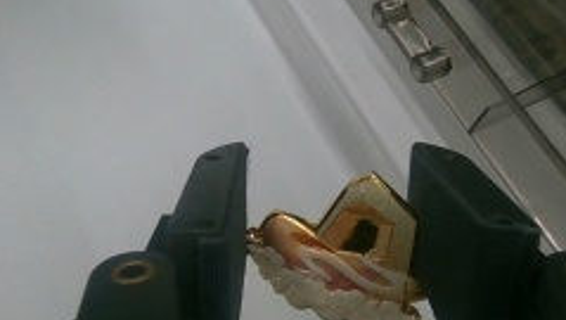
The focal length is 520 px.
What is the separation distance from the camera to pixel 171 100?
0.687 ft

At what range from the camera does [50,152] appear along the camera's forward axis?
0.636ft

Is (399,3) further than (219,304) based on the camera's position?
Yes

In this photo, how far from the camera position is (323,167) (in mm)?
204

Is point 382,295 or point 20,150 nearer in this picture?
point 382,295

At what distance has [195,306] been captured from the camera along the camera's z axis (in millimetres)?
70

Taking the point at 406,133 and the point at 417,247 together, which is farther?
the point at 406,133

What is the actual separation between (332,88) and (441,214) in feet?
0.480

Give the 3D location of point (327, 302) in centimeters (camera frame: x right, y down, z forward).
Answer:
(0.7, 2.3, 8.5)

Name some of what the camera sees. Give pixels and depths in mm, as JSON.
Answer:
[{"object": "small gold brooch", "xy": [344, 259], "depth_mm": 83}]

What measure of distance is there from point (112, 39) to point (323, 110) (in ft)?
0.314

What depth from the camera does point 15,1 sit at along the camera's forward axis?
22.3cm

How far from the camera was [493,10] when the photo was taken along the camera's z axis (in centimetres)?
23.7

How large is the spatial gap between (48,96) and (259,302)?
0.117 metres

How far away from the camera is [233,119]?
0.684 ft

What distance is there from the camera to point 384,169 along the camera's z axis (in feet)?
0.676

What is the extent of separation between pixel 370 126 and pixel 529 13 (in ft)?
0.276

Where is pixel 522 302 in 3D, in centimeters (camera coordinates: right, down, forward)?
(3.3, 2.0, 7.2)
